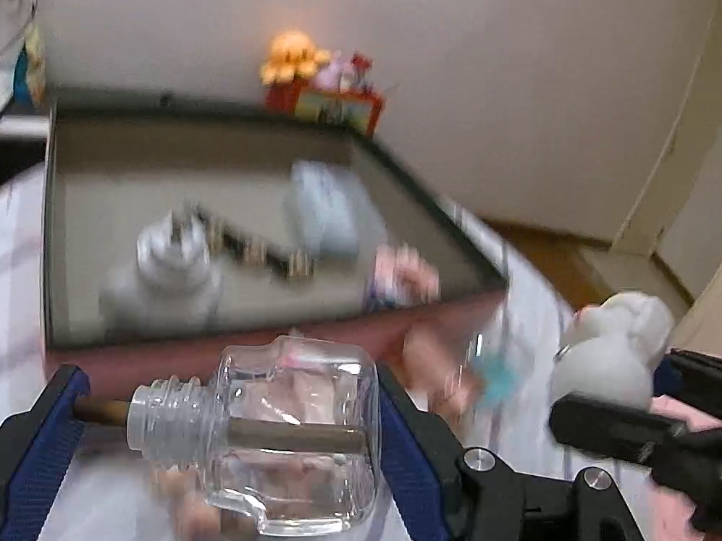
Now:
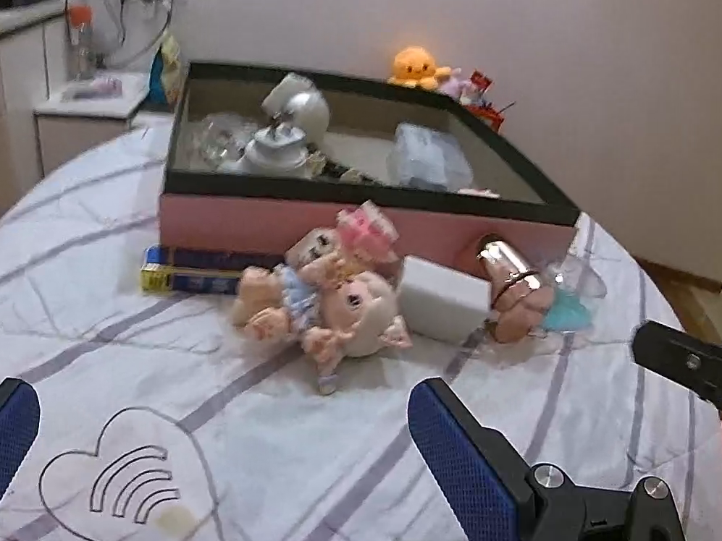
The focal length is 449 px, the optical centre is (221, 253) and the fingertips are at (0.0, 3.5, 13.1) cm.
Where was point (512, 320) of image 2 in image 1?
[443, 411]
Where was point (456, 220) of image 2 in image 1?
[383, 323]
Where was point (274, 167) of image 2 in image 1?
[176, 287]
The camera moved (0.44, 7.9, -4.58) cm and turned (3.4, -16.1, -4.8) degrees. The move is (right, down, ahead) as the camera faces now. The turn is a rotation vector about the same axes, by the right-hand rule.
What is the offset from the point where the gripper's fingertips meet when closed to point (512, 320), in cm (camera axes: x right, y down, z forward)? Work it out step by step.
In image 1: (443, 411)
Lens distortion: too large to triangulate
Depth by eye ≈ 20.6 cm
Right of the camera ≈ 16.0 cm
Down from the camera ≈ 3.6 cm
Offset = (right, down, depth) − fingertips = (16.0, 3.6, 20.6) − (0.0, 3.5, 13.1) = (16.0, 0.1, 7.5) cm
Between the fingers? no
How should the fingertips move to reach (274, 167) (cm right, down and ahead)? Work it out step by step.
In image 1: (176, 287)
Lens distortion: small
With the camera's turn undone = (176, 287) rotated by (-3.4, 16.1, 4.8) degrees = (299, 316)
Disparity in y = 316 − 167 = 149 px
Pixels from centre = 316 − 253 = 63 px
Depth = (focal length × move down − pixels from centre × move ahead) / disparity = (449 × 7.9 − 63 × (-4.58)) / 149 = (3547.1 − (-288.54)) / 149 = 3835.64 / 149 = 25.7 cm
Right of the camera ≈ 3.2 cm
Down from the camera ≈ -5.1 cm
Offset = (right, down, depth) − fingertips = (3.2, -5.1, 25.7) − (0.0, 3.5, 13.1) = (3.2, -8.6, 12.6) cm
Between the fingers? no
